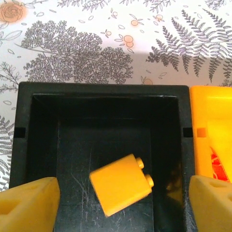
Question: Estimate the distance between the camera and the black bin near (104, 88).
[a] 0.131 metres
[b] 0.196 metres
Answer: a

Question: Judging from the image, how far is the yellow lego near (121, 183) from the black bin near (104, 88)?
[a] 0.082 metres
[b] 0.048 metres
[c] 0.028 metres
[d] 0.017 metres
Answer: a

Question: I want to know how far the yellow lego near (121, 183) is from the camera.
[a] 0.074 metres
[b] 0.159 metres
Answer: b

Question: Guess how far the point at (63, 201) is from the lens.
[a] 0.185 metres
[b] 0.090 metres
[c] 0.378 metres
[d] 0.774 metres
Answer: a

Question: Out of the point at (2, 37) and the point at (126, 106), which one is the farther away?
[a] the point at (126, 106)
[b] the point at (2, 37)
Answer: b

